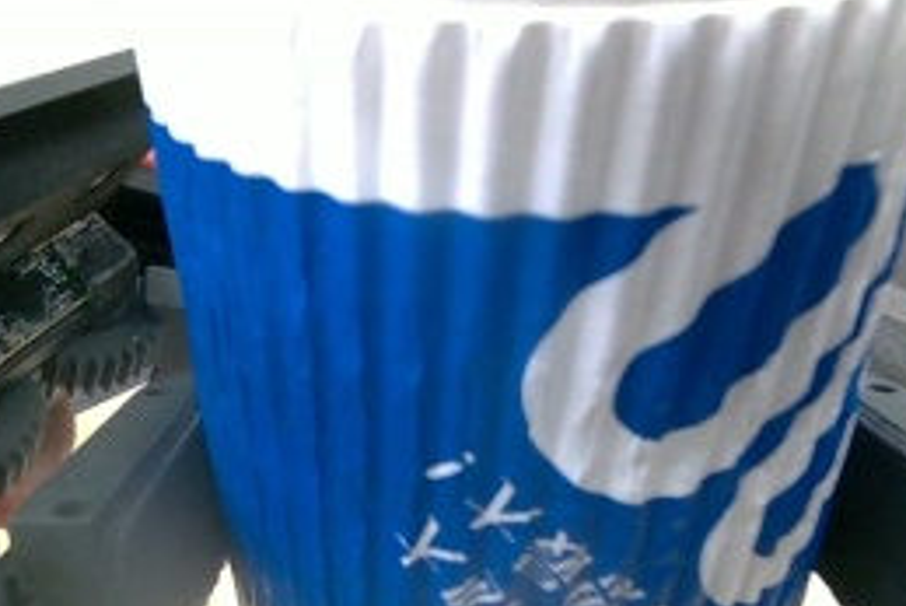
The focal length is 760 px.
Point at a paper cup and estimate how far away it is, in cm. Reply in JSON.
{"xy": [536, 208], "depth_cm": 4.6}
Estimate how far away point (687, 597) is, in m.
0.064
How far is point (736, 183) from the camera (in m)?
0.047
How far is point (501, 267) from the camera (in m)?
0.048
